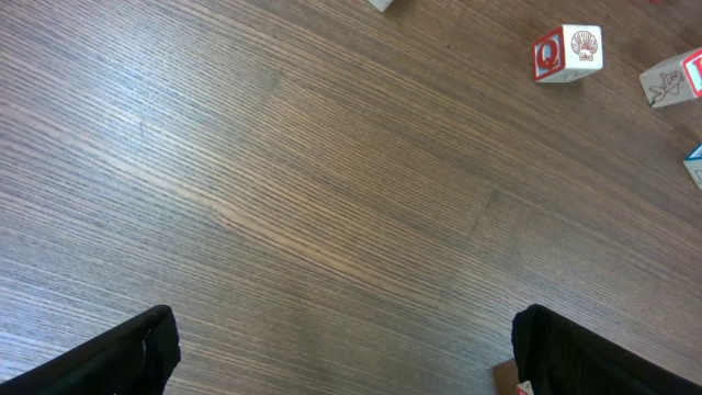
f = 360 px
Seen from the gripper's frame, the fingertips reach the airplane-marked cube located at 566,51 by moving 14.3 centimeters right, 5.7 centimeters up and 18.2 centimeters forward.
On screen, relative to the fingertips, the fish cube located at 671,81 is higher.
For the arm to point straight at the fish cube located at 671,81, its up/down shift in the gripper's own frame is 3.4 centimeters up.
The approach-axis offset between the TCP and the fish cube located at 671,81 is 20.6 centimeters.
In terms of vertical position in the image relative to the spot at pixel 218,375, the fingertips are further up.
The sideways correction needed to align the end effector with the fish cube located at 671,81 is 24.1 centimeters right.
